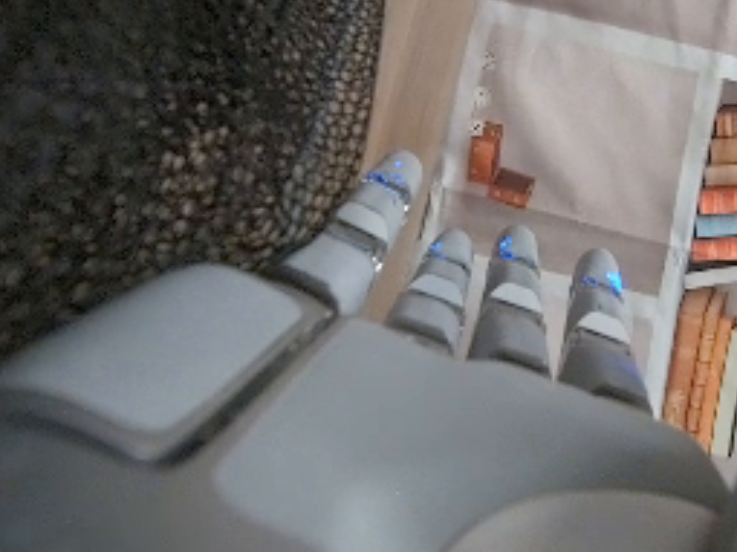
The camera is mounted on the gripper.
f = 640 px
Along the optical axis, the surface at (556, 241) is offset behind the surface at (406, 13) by 16.5 centimeters.
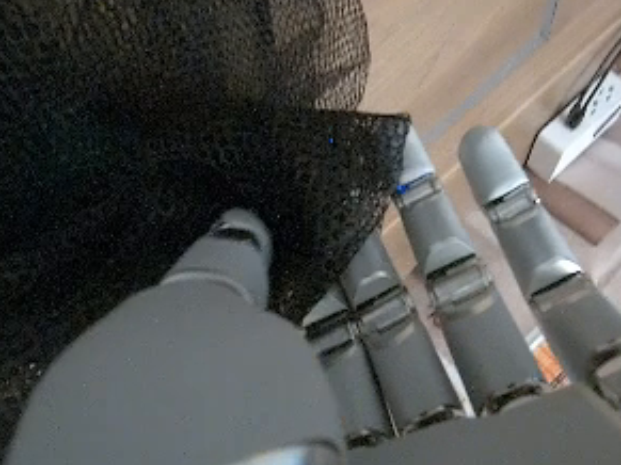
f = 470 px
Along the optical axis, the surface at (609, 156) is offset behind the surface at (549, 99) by 9.3 centimeters.
